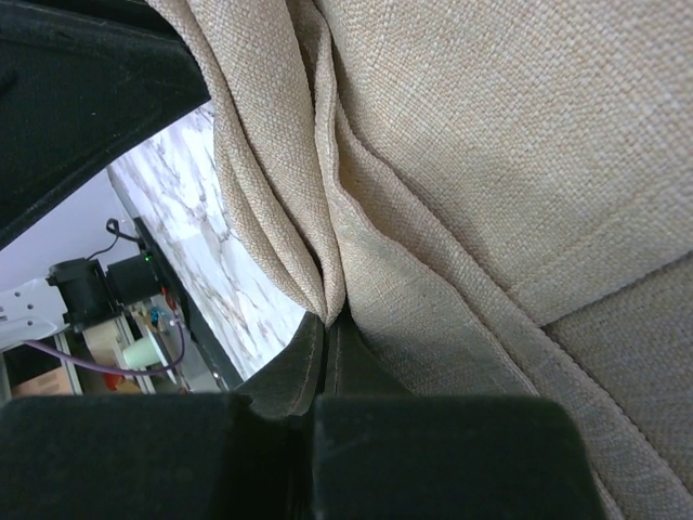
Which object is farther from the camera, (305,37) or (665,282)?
(305,37)

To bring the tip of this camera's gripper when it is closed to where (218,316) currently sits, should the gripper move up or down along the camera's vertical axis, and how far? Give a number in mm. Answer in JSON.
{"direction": "down", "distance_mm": 31}

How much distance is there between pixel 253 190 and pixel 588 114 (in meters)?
0.070

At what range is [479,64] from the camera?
72 millimetres

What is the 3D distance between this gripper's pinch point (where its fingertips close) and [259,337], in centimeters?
15.7

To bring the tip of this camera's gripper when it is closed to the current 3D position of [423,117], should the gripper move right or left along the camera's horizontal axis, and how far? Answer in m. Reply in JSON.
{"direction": "right", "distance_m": 0.021}

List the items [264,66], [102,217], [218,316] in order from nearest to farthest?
1. [264,66]
2. [218,316]
3. [102,217]

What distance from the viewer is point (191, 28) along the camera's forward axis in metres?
0.083

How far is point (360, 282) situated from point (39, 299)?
0.507 meters

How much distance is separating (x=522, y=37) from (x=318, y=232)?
6.2 centimetres

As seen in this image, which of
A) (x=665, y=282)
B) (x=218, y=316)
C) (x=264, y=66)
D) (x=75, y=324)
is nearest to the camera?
(x=665, y=282)

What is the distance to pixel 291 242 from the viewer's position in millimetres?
110

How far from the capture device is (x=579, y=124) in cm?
6.3

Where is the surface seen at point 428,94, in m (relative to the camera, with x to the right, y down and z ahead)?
(0.015, -0.032, 0.080)

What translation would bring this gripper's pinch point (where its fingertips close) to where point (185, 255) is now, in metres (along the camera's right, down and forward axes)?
(-0.155, -0.027, 0.269)

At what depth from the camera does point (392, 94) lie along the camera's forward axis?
3.37 inches

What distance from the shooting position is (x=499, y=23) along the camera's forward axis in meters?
0.066

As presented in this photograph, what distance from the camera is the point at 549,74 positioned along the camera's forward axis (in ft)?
0.211

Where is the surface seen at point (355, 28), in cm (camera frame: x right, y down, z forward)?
(0.1, -4.7, 8.5)

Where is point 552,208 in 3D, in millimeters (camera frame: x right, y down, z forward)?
(33, -9, 69)

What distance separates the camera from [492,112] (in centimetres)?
7.2

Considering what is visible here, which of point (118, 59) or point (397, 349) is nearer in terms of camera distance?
point (118, 59)

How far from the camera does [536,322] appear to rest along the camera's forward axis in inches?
3.13

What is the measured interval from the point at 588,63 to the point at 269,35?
0.186ft

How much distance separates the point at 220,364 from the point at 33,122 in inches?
17.00

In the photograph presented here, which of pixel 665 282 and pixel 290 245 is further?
pixel 290 245
